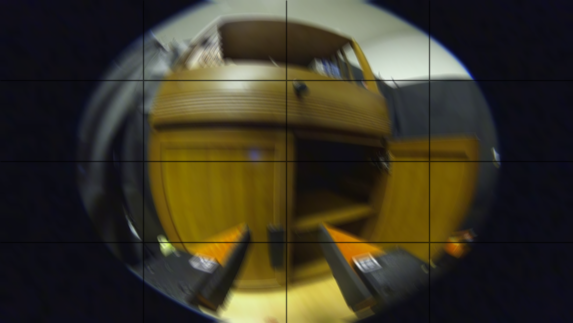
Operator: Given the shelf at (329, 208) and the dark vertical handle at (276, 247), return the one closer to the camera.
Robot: the dark vertical handle
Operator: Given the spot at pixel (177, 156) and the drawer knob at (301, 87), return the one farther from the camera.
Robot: the drawer knob at (301, 87)
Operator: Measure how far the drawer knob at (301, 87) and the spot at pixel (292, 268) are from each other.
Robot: approximately 51.5 cm
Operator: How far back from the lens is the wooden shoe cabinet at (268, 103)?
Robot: approximately 20.9 cm
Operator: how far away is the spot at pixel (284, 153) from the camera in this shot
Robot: approximately 23.2 cm
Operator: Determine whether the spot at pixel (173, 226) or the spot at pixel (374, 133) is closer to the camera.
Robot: the spot at pixel (173, 226)
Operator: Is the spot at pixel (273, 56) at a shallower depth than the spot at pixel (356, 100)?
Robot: no
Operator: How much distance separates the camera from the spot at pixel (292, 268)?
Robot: approximately 32.5 cm
